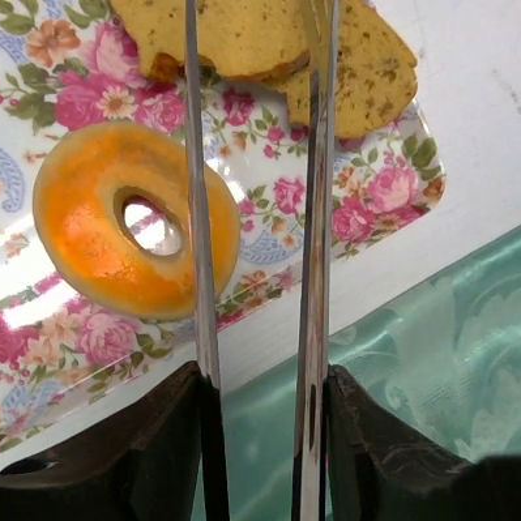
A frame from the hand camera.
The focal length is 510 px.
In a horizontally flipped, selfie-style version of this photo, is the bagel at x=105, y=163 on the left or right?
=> Right.
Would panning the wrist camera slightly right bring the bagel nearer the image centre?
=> No.
